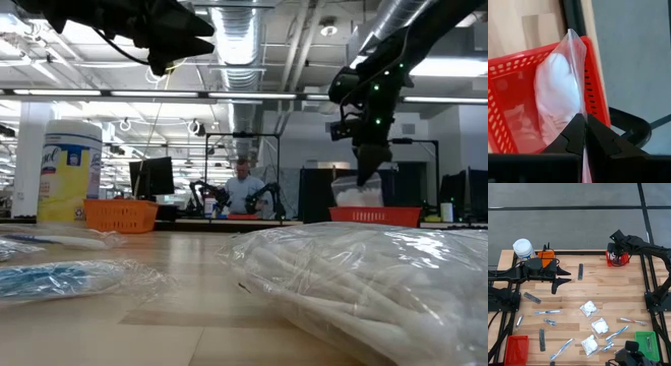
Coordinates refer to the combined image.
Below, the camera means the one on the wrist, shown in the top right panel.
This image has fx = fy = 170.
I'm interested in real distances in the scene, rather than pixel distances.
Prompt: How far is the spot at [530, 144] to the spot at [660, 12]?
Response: about 156 centimetres

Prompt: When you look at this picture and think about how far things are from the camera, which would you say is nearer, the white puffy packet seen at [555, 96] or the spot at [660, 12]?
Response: the white puffy packet seen at [555, 96]

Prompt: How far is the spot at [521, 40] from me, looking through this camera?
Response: about 18 centimetres

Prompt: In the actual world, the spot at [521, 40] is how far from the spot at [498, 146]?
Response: about 11 centimetres

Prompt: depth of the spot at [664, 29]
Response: about 143 centimetres

